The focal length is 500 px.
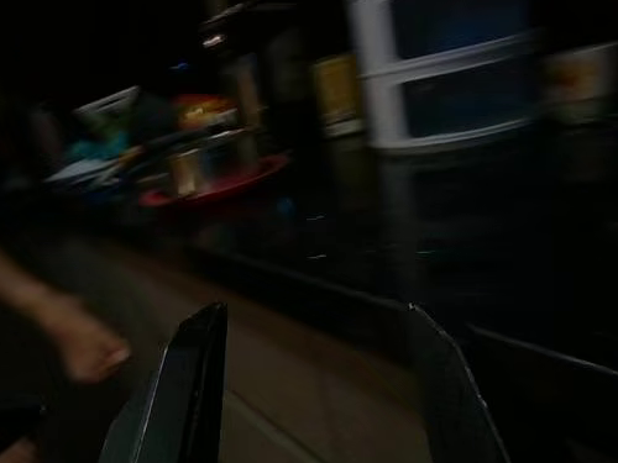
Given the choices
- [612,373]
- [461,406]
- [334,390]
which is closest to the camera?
[461,406]

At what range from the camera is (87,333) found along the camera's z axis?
30.51 inches

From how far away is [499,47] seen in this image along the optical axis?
0.618m

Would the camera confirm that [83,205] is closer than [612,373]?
No

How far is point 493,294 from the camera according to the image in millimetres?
274

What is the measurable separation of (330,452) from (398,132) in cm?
41.7

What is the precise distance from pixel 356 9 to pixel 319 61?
0.290m

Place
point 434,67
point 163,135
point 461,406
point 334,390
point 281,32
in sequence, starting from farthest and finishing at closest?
point 163,135 > point 281,32 > point 434,67 > point 334,390 > point 461,406

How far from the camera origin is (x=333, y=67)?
0.948m

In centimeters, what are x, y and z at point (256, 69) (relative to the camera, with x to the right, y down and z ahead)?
(-9.5, -28.9, 90.7)

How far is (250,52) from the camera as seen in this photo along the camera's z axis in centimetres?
88.9

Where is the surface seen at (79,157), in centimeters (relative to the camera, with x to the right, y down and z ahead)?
(-67.2, -21.8, 144.6)

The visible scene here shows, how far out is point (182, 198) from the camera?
2.169 feet

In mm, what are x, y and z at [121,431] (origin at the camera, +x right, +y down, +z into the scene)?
(-27, 29, 70)

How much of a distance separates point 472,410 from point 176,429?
0.148ft

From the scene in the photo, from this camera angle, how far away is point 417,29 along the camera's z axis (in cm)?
64.0

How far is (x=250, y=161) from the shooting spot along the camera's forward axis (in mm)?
711

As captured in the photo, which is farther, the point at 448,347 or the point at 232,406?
the point at 232,406

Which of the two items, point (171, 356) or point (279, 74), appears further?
point (279, 74)

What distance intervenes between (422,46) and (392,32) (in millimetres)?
41

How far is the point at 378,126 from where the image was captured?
71.3 centimetres

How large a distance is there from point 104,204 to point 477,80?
2.069ft

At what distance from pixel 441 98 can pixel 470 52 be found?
0.205ft
